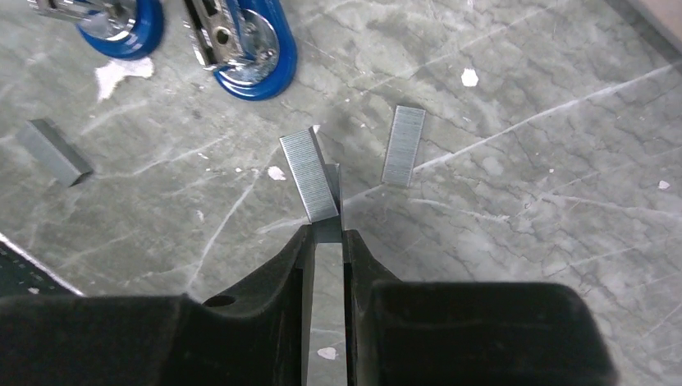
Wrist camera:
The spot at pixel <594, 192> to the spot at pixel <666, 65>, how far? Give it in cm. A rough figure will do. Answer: Measured point to point, the spot at pixel <594, 192> and the spot at pixel <666, 65> are 6 cm apart.
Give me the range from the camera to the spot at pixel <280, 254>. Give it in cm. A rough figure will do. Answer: Measured from the camera, the spot at pixel <280, 254> is 11 cm away.
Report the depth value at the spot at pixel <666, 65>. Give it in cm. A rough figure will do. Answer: Along the camera's viewing axis, the spot at pixel <666, 65> is 14 cm out.
